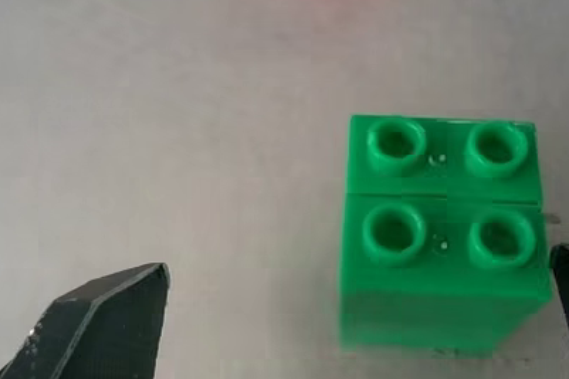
In reality, the green cube at (440, 230) is 3.1 centimeters wide.
